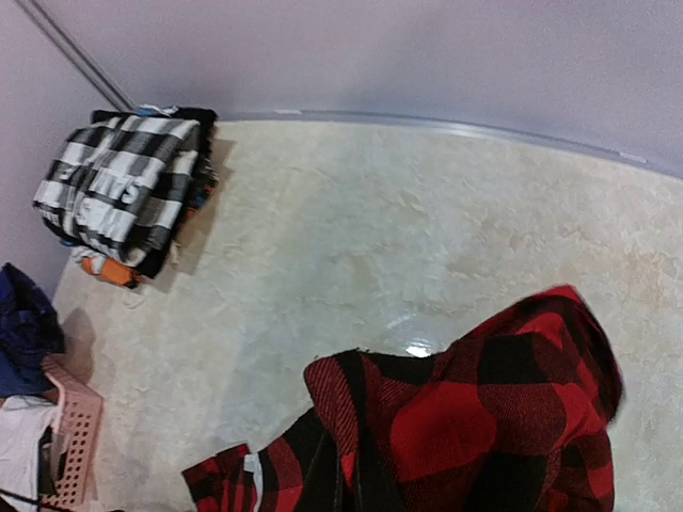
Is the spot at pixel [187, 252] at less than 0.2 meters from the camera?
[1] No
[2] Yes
1
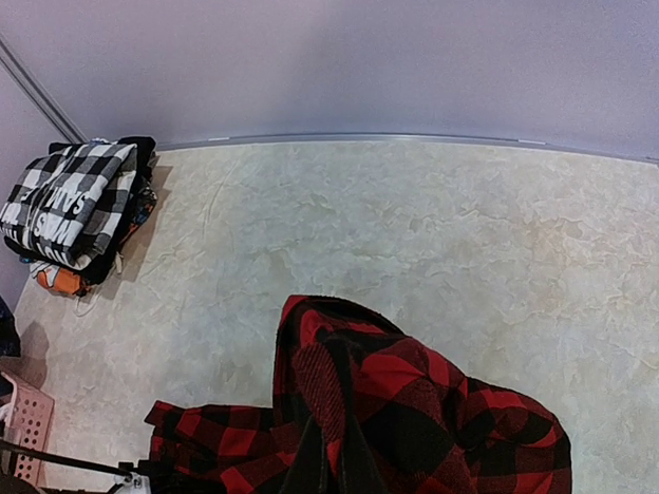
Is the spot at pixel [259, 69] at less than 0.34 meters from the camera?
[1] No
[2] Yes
1
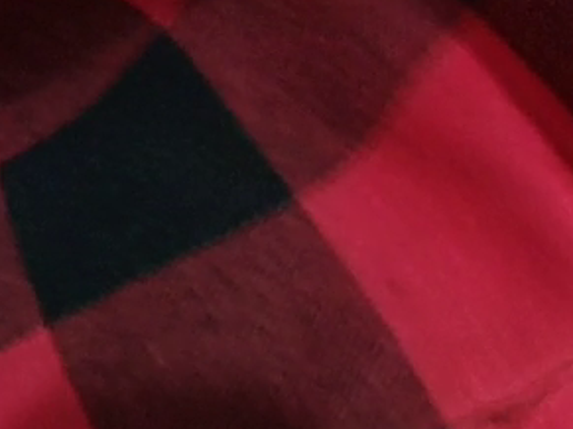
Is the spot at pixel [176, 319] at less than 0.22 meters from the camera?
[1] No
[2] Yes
2
